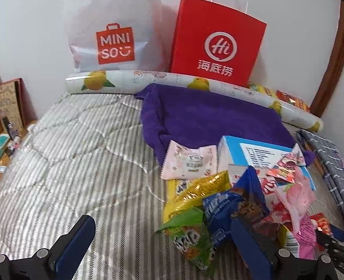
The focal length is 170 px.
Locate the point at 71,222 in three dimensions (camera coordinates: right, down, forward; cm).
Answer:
(-11.7, 9.0, 15.6)

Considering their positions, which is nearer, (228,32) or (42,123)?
(42,123)

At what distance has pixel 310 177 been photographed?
206 millimetres

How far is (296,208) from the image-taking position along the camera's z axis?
133 millimetres

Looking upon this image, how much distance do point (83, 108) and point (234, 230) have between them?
36.7 cm

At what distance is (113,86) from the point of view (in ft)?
1.246

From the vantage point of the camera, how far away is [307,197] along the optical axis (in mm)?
143

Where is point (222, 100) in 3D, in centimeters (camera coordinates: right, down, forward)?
(12.9, -10.4, 41.8)

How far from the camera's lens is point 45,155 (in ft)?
0.734

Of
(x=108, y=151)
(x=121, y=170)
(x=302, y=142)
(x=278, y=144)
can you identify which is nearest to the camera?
(x=121, y=170)

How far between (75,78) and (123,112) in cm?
16.4

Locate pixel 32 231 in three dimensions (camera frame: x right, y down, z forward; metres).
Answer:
(-0.166, 0.100, 0.130)

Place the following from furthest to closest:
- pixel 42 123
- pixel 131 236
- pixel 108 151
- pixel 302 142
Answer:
pixel 302 142 > pixel 42 123 > pixel 108 151 > pixel 131 236

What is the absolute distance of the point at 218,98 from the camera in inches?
16.36

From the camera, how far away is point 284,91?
0.595 meters

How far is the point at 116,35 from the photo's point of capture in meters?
0.332

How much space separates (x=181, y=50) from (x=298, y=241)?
0.446m

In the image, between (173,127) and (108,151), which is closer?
(108,151)

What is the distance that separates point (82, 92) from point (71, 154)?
216mm

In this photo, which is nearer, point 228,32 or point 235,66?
point 228,32

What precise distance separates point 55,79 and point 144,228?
0.608 m

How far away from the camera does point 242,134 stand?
1.157 ft

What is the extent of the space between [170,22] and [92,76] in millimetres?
287
